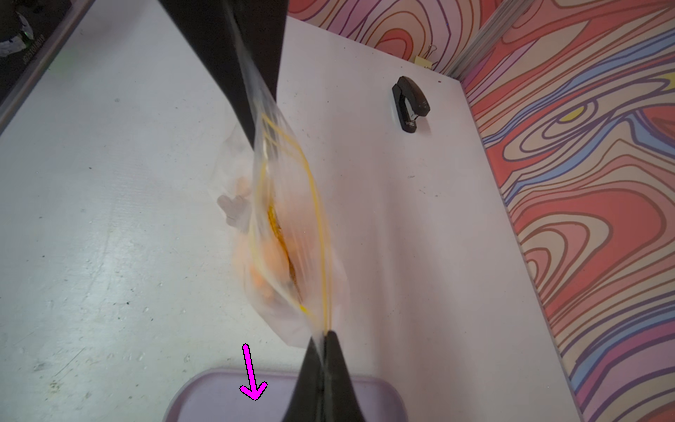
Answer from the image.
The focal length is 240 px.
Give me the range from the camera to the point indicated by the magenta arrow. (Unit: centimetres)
Somewhere near 21.5 cm.
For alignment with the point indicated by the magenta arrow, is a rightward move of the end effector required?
No.
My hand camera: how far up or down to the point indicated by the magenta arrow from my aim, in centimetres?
Should be 15.0 cm down.
